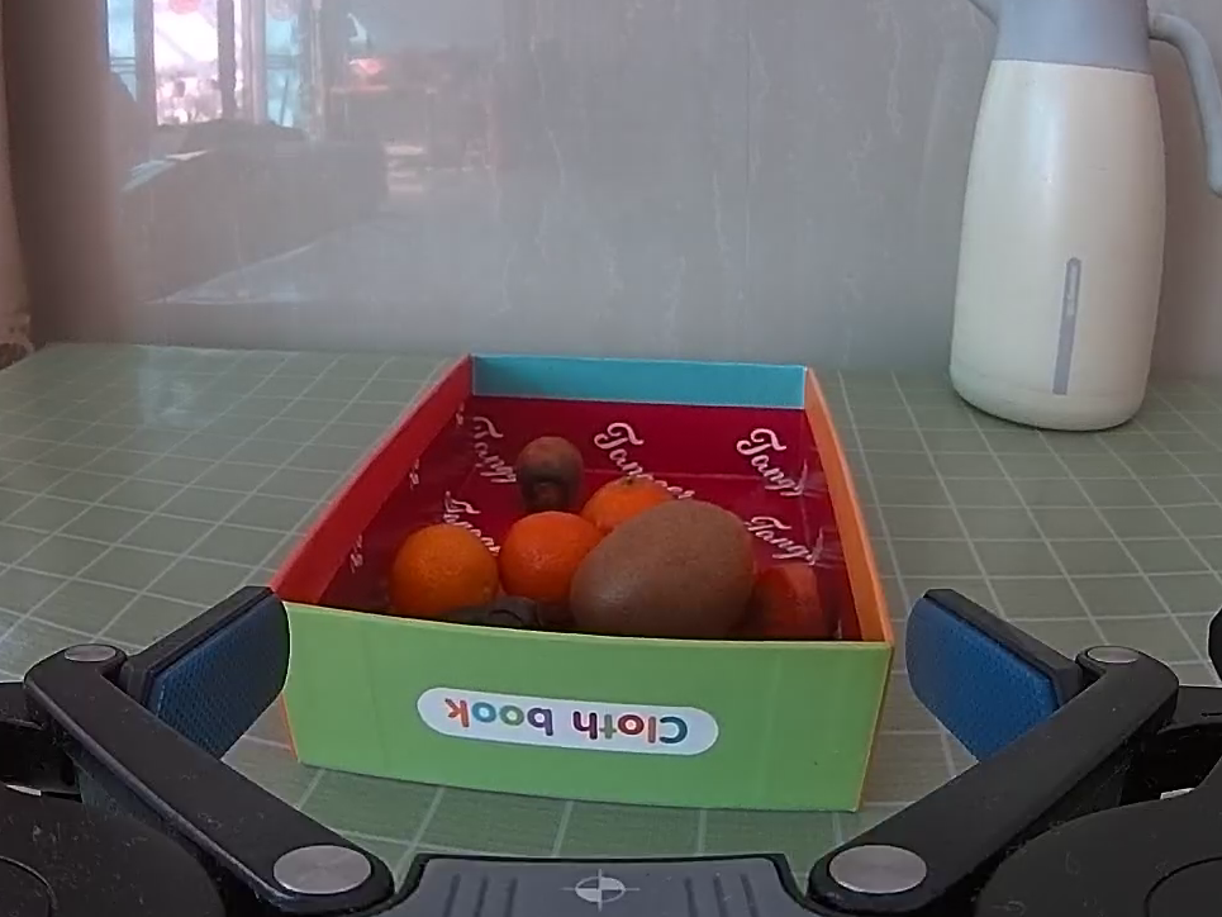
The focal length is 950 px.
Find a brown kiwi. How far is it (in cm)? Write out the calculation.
Position in the image: (662, 569)
Edge pixels: (580, 564), (756, 572)
Span in the image = sqrt((756 - 580)^2 + (572 - 564)^2) = 176 px
Real span: about 5.5 cm
Distance from the camera = focal length * real span / span in the image = 950 * 5.5 / 176 = 29.7 cm
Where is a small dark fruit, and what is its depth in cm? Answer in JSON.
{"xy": [550, 473], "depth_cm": 40.5}
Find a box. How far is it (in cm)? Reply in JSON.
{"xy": [588, 709], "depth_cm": 22.7}
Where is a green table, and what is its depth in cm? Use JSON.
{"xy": [1044, 493], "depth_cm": 42.8}
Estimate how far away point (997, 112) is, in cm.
49.3
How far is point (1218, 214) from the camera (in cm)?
56.9
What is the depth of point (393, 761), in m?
0.244
